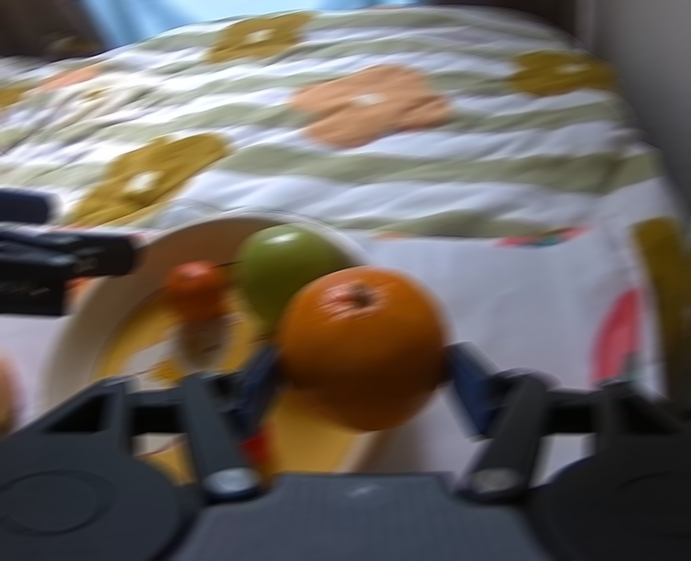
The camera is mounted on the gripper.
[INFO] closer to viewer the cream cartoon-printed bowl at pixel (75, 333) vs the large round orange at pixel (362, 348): the large round orange
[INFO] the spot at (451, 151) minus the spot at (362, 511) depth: 564 millimetres
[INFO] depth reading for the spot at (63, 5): 1154 millimetres
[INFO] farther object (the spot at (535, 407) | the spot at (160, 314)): the spot at (160, 314)
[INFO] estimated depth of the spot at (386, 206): 561 millimetres
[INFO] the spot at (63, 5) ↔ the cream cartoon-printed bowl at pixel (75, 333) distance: 1646 millimetres
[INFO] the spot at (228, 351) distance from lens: 237 millimetres
